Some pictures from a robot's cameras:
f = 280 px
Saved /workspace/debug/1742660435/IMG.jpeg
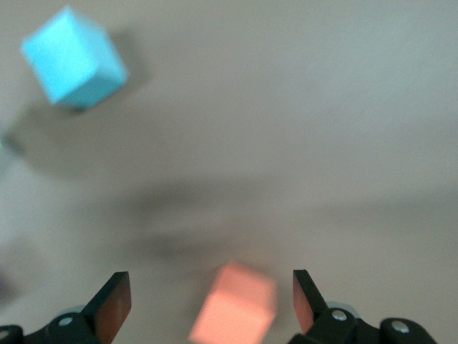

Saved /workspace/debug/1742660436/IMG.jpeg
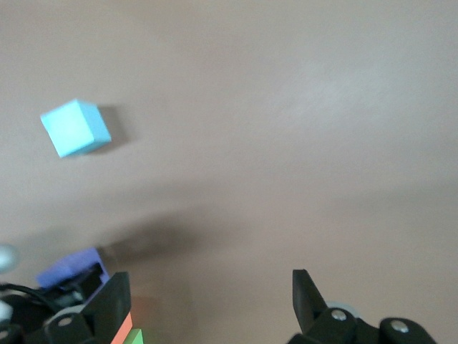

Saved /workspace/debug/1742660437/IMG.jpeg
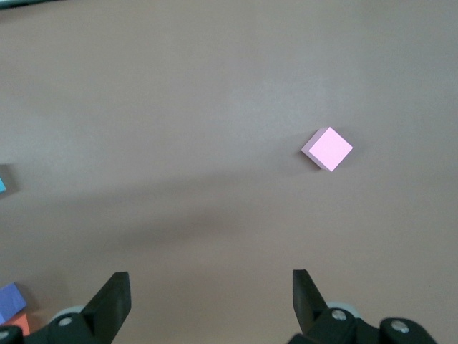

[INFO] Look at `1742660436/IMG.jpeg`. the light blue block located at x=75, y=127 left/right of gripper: left
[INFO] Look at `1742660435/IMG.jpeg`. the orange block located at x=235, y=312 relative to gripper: 16 mm right, then 87 mm down, then 94 mm forward
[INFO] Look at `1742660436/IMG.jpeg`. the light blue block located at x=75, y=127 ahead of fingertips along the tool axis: 234 mm
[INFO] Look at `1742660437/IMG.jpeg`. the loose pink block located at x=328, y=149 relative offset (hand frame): 196 mm right, then 63 mm up, then 356 mm forward
